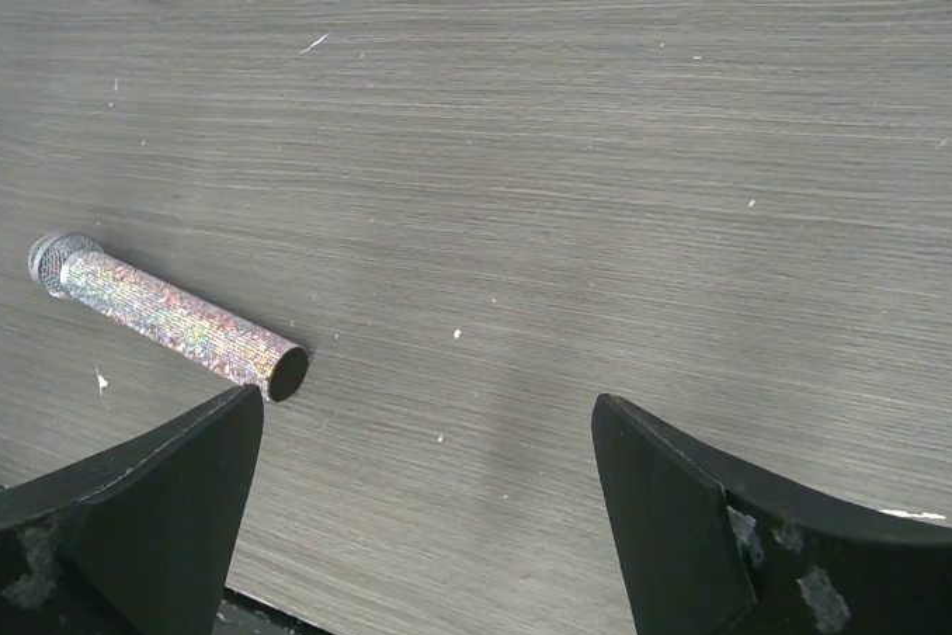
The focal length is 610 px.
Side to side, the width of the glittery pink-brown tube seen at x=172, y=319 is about 4 cm.
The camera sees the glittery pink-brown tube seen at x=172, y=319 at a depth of 38 cm.
